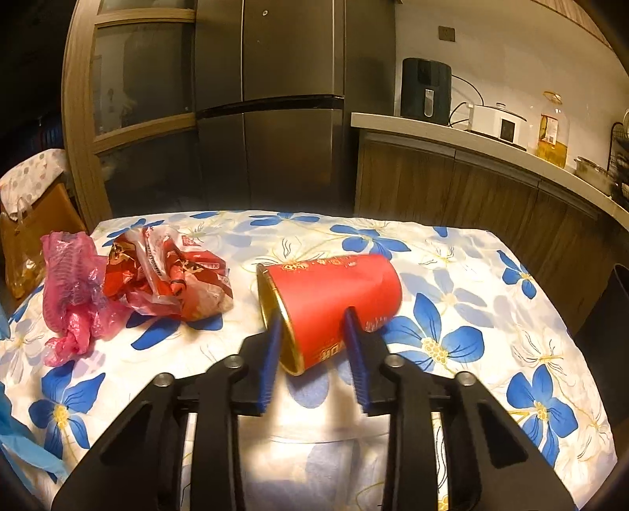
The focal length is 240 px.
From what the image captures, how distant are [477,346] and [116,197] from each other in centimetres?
117.9

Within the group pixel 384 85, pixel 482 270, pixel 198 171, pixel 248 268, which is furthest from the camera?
pixel 198 171

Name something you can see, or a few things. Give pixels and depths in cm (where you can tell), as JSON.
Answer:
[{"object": "pink bag", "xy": [70, 283]}, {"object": "red paper cup", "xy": [334, 291], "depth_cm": 13.1}, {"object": "red wrapper", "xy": [172, 279], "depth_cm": 13.1}]

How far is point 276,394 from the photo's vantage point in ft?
0.423

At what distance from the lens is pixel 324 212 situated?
2.607 ft

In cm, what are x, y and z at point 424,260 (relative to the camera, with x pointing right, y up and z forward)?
(13.3, -0.3, 26.9)

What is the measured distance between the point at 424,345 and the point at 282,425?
0.373 ft

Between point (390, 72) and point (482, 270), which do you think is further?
point (390, 72)

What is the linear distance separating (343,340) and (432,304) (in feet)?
0.390

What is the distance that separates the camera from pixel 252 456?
0.095 meters

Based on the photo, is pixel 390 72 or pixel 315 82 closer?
pixel 315 82

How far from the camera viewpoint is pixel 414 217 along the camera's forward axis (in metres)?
0.754

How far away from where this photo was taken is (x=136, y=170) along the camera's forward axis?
31.54 inches

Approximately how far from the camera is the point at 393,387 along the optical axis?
6.8 cm

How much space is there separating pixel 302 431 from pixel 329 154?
2.279ft

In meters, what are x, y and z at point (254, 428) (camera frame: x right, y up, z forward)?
(-0.033, -0.096, 0.110)

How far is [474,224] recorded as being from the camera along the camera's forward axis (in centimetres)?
64.4

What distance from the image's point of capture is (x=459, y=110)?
2.640ft
